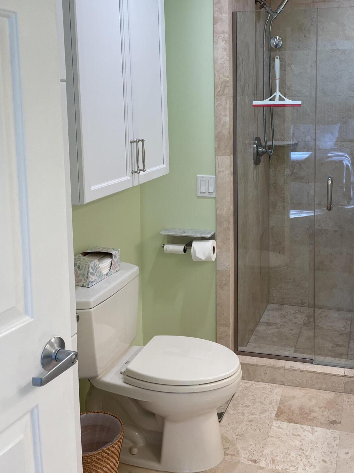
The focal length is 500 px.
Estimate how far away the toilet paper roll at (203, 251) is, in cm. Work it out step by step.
Edges: (190, 250), (216, 250)
Actual span ≈ 13.4 cm
Apparent span = 216 − 190 = 26 px
Distance from the camera = focal length × actual span ÷ apparent span = 500 × 13.4 ÷ 26 = 257.7 cm
